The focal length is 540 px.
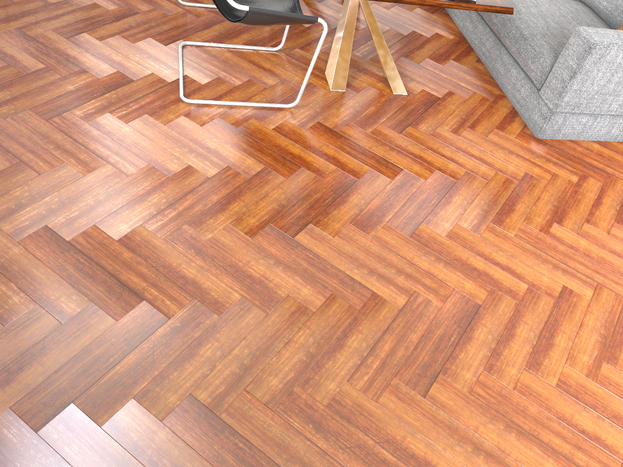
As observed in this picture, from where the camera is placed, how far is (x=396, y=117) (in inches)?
129

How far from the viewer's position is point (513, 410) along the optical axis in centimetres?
205

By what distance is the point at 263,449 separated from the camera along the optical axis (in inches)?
70.6

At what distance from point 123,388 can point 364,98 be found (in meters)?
2.27

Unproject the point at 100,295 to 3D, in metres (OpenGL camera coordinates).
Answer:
(-0.81, -0.19, -2.08)

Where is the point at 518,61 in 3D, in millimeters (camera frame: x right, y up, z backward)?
(1363, 1212, -3560)

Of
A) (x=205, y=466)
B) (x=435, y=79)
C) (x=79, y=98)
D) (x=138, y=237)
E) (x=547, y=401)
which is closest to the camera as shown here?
(x=205, y=466)

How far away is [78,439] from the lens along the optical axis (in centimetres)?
171

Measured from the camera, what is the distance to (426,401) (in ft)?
6.61

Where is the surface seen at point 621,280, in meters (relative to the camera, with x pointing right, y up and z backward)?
(1.52, -0.17, -2.64)

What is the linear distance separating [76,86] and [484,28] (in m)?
2.82

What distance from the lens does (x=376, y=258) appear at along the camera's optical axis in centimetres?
246

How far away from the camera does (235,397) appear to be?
1.89 meters

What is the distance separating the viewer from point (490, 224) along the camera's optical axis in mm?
2756

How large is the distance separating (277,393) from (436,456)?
60 cm

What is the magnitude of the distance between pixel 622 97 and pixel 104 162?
9.77 feet

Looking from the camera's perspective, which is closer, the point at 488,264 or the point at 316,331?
the point at 316,331

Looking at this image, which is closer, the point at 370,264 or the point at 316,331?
the point at 316,331

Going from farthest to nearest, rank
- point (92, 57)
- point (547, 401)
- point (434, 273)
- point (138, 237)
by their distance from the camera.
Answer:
point (92, 57)
point (434, 273)
point (138, 237)
point (547, 401)

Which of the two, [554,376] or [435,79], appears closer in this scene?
[554,376]

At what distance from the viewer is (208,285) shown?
220cm

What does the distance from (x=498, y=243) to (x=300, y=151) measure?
1126 millimetres

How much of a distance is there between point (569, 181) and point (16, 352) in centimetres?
291
